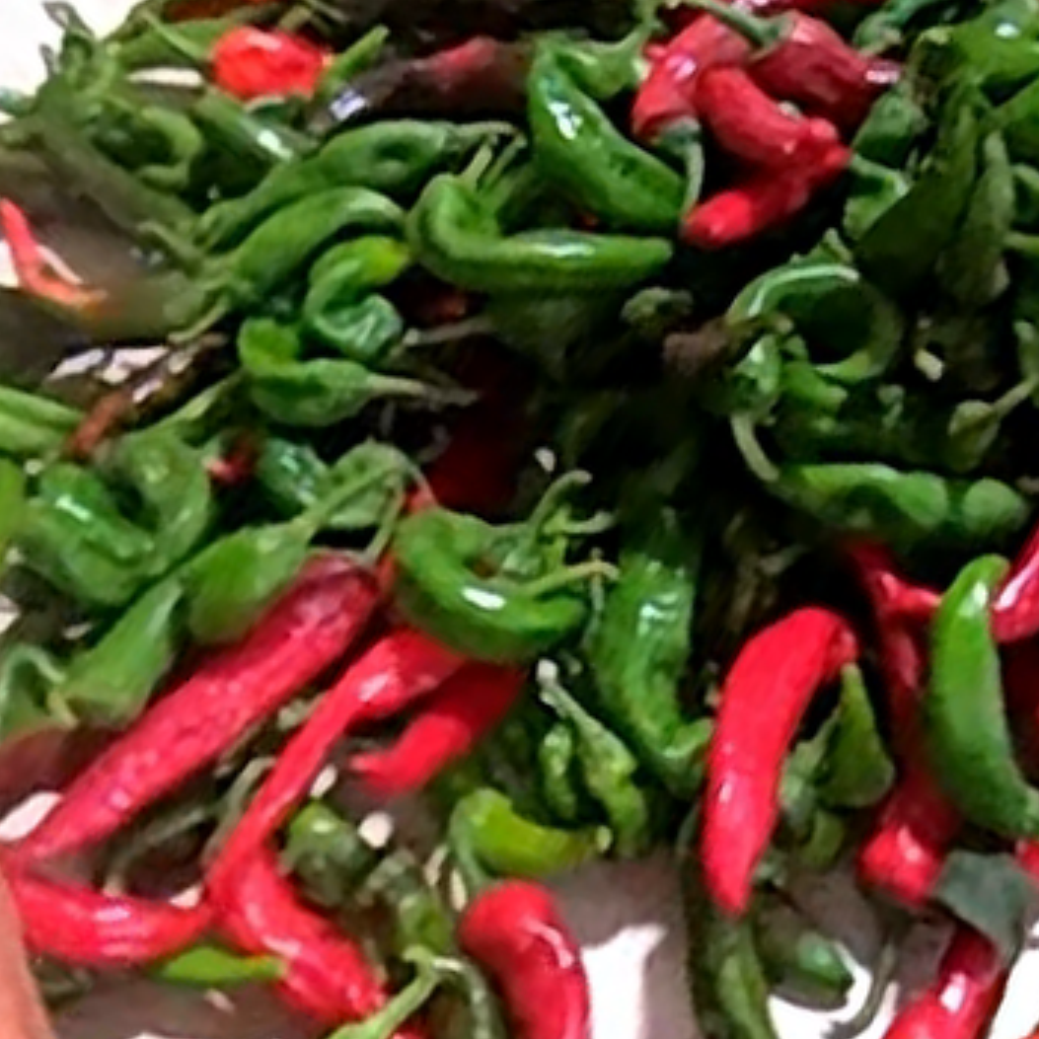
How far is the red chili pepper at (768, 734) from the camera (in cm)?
44.0
